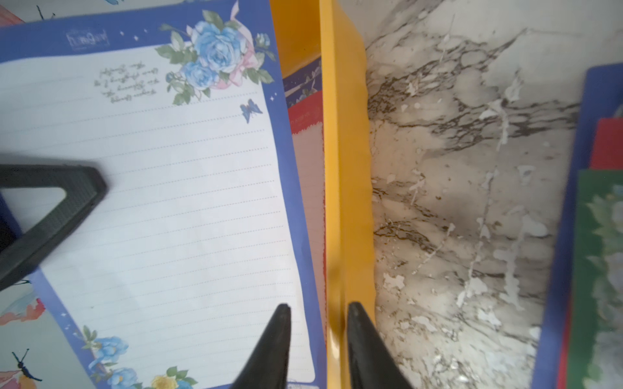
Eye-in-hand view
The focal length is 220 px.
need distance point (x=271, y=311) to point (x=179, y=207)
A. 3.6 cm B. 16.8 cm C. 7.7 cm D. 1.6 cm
C
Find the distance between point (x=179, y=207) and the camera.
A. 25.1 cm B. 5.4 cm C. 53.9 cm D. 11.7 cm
D
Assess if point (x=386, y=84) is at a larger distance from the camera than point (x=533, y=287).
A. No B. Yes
B
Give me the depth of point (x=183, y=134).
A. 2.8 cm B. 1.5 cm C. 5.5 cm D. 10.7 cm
D
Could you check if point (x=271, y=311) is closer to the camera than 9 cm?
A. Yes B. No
B
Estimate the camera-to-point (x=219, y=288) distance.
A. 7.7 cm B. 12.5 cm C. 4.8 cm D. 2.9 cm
B
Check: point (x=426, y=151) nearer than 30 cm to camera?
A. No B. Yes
B
